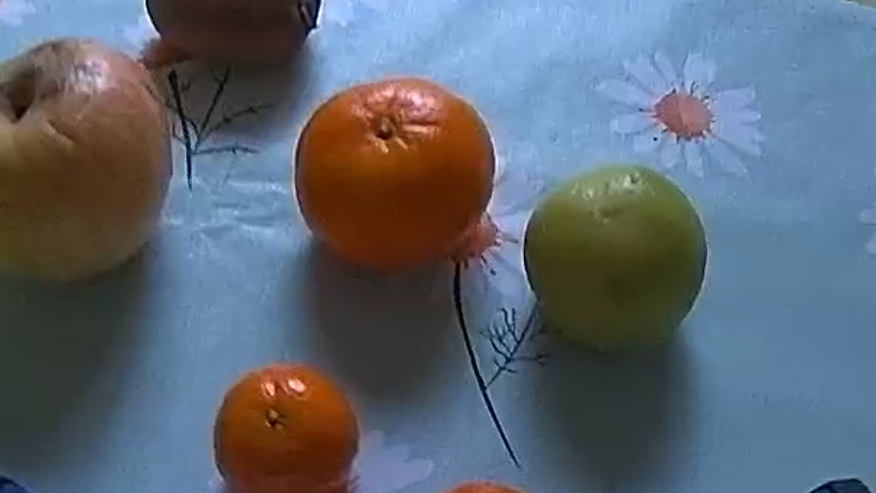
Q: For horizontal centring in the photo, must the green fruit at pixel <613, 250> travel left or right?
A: left
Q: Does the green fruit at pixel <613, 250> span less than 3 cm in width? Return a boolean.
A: false
